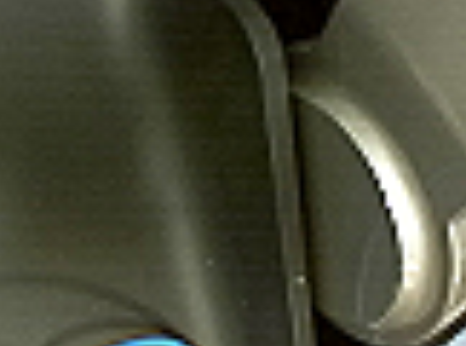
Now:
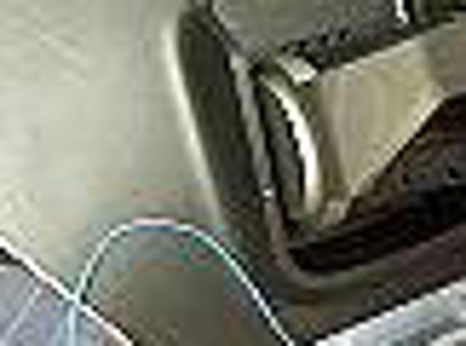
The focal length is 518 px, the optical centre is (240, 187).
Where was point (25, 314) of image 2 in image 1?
out of view
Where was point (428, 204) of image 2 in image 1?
hidden
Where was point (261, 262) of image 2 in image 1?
out of view
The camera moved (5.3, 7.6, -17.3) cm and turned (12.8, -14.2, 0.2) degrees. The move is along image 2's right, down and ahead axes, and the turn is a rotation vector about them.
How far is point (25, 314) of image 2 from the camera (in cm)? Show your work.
Same point in image 1: out of view, so can't triangulate
Estimated depth ≈ 64.2 cm
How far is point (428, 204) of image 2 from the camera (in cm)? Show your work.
Same point in image 1: hidden, so can't triangulate
Estimated depth ≈ 45.2 cm
